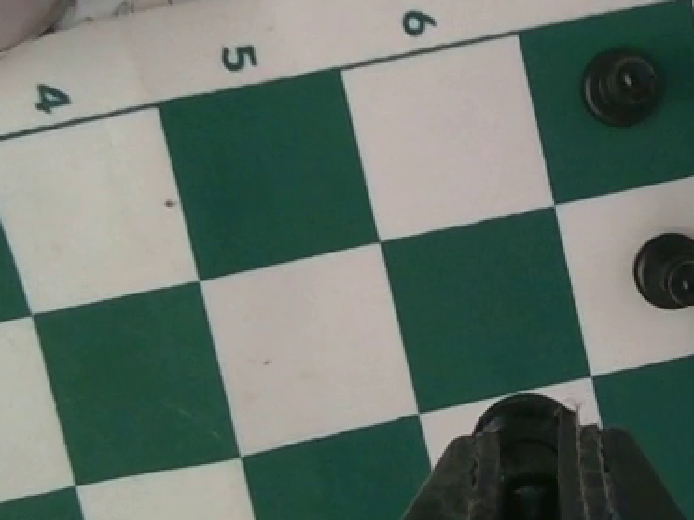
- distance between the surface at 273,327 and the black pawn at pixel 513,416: 7.9 cm.
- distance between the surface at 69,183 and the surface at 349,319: 6.3 cm.
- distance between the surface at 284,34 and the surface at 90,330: 7.3 cm.
